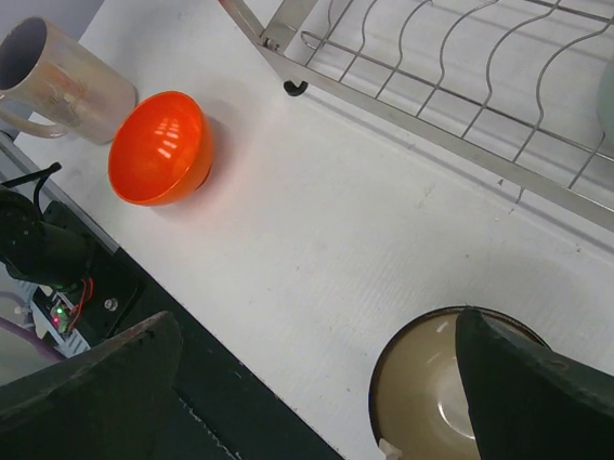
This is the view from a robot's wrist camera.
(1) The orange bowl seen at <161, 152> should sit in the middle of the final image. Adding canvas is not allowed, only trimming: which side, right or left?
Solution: right
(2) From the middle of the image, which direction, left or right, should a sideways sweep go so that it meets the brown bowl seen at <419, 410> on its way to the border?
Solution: right
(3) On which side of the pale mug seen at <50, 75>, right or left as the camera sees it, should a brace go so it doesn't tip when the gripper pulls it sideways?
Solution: right
